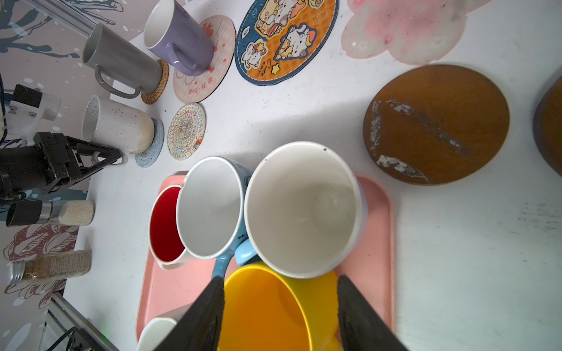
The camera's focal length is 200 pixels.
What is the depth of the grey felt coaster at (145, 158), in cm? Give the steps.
Physical size ~ 10.3 cm
Edges: (142, 167), (162, 121)
Size in pixels = sqrt((162 - 142)**2 + (167 - 121)**2) = 50 px
Depth = focal length * physical size / size in pixels = 200 * 10.3 / 50 = 41.2 cm
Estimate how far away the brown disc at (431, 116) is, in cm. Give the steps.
Physical size ~ 10.7 cm
Edges: (409, 71), (462, 177)
Size in pixels = sqrt((462 - 409)**2 + (177 - 71)**2) = 119 px
Depth = focal length * physical size / size in pixels = 200 * 10.7 / 119 = 18.0 cm
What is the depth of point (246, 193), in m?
0.150
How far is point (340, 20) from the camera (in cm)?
26.1
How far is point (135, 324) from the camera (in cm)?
35.7
